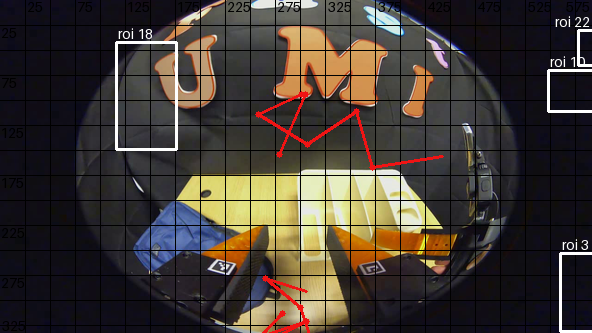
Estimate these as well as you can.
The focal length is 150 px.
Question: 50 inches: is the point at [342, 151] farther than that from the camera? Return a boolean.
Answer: False

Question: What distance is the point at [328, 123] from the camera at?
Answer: The photo places the point at [328, 123] at a depth of 19.8 inches.

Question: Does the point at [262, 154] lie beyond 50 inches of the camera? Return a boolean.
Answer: False

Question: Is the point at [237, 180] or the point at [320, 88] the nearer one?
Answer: Between the point at [237, 180] and the point at [320, 88], the lens is nearest to the point at [320, 88].

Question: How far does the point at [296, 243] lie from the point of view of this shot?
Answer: Seen from the camera, the point at [296, 243] lies at a depth of 15.9 inches.

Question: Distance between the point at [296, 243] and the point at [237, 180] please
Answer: The direct distance between the point at [296, 243] and the point at [237, 180] works out to 16.8 inches.

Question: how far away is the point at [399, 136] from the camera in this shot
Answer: In camera coordinates, the point at [399, 136] has a depth of 19.8 inches.

